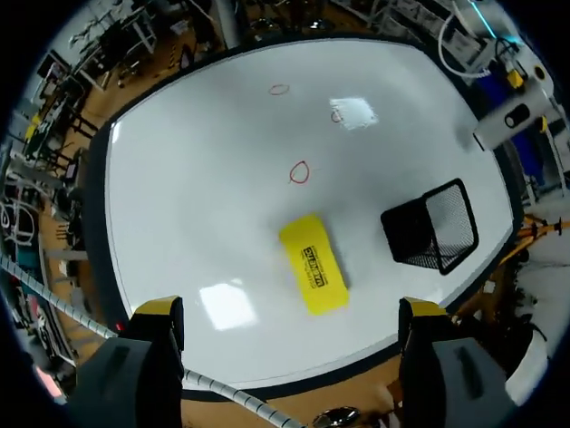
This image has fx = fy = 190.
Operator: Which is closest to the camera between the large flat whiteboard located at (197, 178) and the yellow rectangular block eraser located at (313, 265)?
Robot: The yellow rectangular block eraser.
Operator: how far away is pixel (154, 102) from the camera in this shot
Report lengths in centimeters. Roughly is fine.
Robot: 28 cm.
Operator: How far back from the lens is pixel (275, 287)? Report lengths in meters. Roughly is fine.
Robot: 0.22 m.
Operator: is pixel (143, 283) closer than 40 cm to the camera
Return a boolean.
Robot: True
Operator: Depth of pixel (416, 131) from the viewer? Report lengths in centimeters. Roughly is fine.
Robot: 25 cm.
